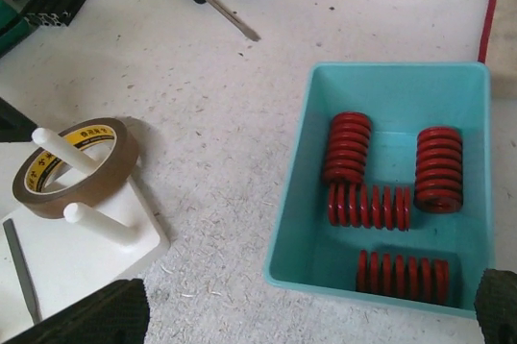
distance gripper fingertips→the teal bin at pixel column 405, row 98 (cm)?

About 18.7 cm.

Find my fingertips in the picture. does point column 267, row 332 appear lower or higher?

Lower.

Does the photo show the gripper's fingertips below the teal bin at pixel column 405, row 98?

Yes.

